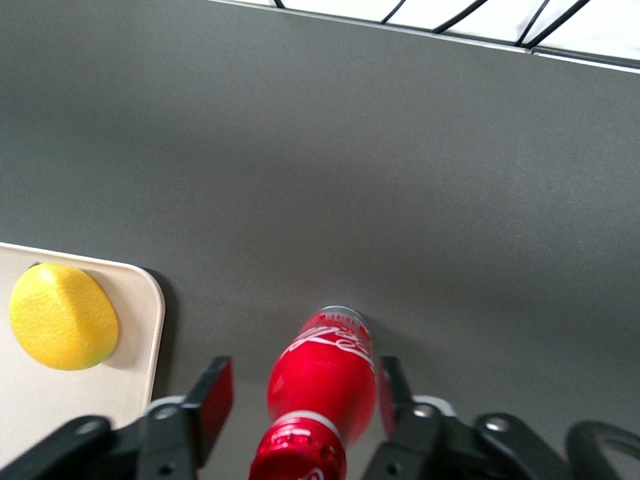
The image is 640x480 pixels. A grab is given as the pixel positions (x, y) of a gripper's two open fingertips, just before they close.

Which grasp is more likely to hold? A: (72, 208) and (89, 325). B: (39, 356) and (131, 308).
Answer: B

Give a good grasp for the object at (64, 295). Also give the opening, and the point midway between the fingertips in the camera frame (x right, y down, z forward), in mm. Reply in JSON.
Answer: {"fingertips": [[83, 253], [99, 372]], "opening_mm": 90, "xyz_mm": [-174, 54, 285]}

